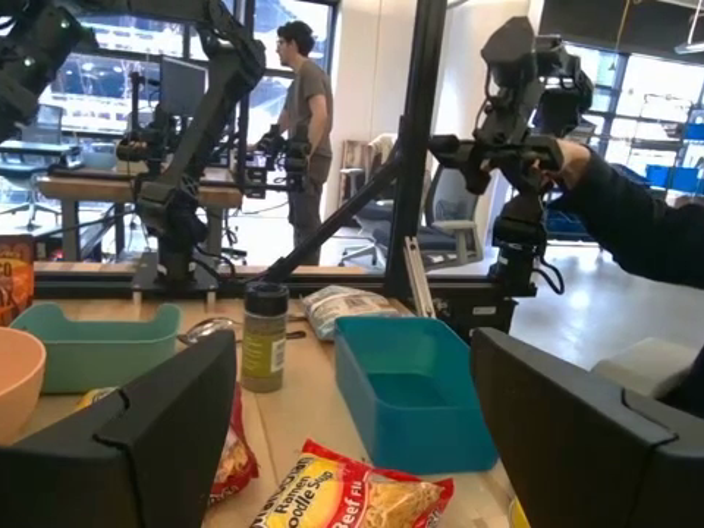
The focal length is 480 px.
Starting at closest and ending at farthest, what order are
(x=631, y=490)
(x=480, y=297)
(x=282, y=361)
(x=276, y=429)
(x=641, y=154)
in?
(x=631, y=490)
(x=276, y=429)
(x=282, y=361)
(x=480, y=297)
(x=641, y=154)

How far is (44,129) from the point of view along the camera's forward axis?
11.448 ft

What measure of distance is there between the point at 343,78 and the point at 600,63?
2509 millimetres

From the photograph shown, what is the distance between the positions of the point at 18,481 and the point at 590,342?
308.6 centimetres

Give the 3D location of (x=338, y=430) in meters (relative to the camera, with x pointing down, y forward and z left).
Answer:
(0.153, 0.434, 0.014)

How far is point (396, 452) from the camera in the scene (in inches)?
14.79

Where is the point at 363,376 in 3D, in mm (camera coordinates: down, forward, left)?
(96, 407, -8)

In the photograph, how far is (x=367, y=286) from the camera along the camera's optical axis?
0.818 metres

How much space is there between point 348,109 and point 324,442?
4.369 meters

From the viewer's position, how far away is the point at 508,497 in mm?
373

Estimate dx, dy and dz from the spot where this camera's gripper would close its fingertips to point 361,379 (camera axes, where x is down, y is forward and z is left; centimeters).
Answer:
(7.8, 29.8, -0.5)

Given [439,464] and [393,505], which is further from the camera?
[439,464]

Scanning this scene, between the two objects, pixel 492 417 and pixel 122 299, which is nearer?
pixel 492 417

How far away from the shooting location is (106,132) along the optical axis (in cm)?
359.3

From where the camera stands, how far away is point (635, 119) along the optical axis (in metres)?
4.906

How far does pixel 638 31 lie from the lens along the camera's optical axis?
4747 millimetres

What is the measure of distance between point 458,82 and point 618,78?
1.890 metres

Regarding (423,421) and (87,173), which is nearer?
(423,421)

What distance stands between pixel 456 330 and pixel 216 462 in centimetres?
80.9

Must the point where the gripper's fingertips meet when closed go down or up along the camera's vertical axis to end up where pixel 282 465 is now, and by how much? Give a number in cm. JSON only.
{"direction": "down", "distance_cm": 14.3}

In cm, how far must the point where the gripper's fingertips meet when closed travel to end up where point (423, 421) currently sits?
28.4

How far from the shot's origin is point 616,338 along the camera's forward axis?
9.518ft

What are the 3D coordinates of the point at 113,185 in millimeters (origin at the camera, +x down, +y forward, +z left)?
(-313, 1831, 953)

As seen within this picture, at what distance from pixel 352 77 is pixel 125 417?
15.382ft

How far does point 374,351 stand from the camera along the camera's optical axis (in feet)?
1.759

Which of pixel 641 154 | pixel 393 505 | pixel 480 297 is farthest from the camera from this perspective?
pixel 641 154

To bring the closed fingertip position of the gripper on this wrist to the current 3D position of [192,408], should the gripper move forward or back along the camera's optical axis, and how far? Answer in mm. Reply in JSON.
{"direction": "back", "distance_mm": 34}
